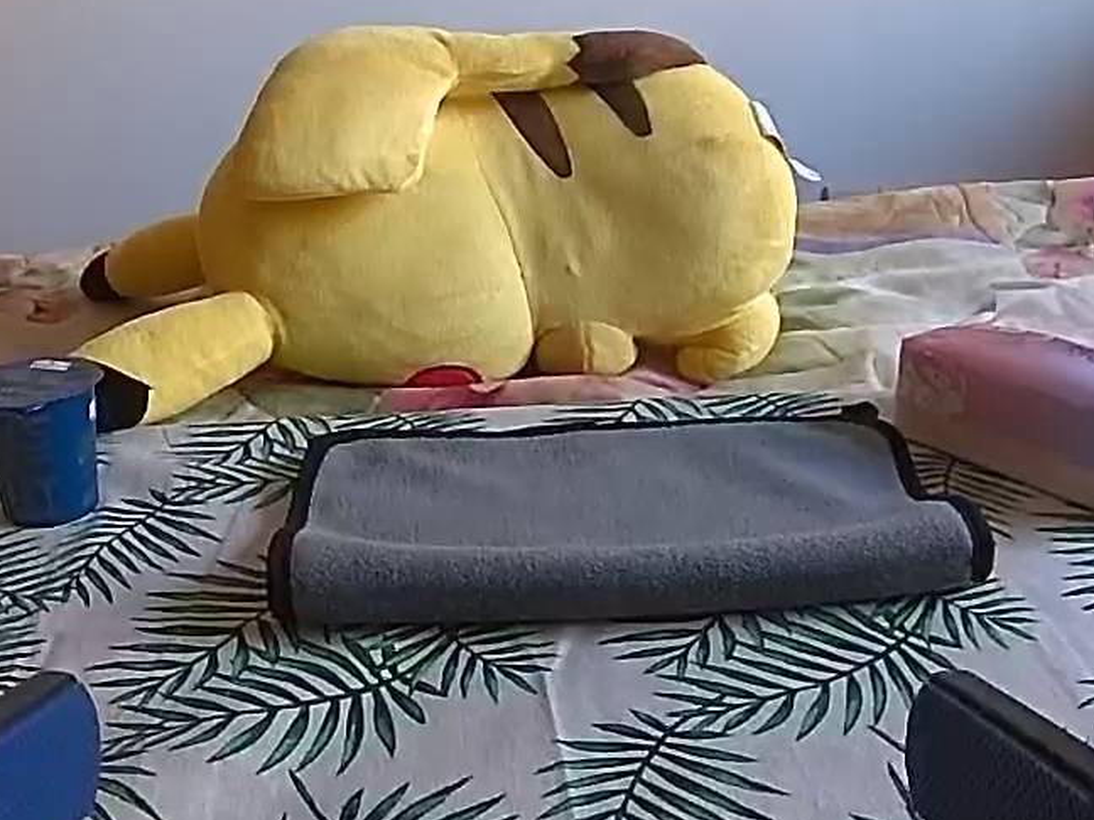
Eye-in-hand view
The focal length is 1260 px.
Operator: Give a pixel on a yellow plush toy, and its distance along the optical axis in cm.
Robot: (485,238), 76.8 cm
Operator: At which pixel can you see the tissue pack, and how far away, in cm?
Robot: (1059,415), 56.7 cm
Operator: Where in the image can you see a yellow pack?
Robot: Not in the image.
Operator: Point to the blue cup.
Robot: (37,441)
Operator: Locate the palm-leaf cloth with one point.
Robot: (434,795)
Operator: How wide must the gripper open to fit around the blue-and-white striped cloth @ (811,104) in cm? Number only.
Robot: Blue-and-white striped cloth not visible.
